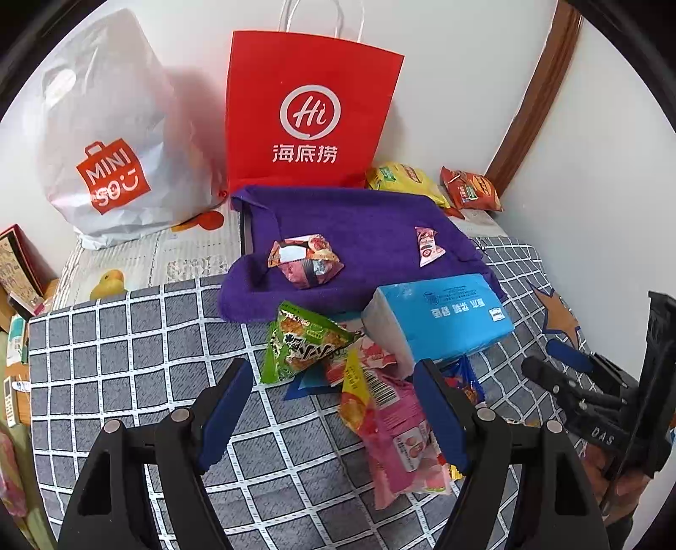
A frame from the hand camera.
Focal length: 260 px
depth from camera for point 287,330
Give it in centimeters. 19.0cm
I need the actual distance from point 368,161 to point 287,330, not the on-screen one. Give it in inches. 12.3in
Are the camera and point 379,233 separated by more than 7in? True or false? true
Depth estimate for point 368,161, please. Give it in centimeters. 37.3cm
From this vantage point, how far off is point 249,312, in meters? 0.233m
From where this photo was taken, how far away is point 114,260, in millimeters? 260mm
